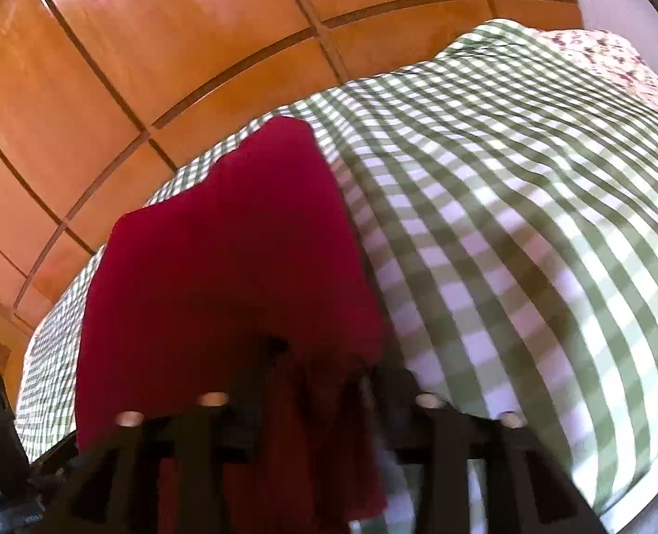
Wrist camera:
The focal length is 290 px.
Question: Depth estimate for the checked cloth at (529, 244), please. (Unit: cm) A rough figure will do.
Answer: 14 cm

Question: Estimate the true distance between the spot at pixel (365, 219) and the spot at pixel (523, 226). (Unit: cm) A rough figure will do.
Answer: 11 cm

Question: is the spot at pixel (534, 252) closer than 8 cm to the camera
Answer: No

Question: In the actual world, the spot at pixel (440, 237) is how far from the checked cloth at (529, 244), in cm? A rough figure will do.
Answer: 6 cm

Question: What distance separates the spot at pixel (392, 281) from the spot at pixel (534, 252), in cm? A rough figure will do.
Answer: 9 cm

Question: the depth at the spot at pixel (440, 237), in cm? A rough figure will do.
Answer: 17 cm

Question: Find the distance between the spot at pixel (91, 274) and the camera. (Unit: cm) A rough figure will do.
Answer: 48 cm

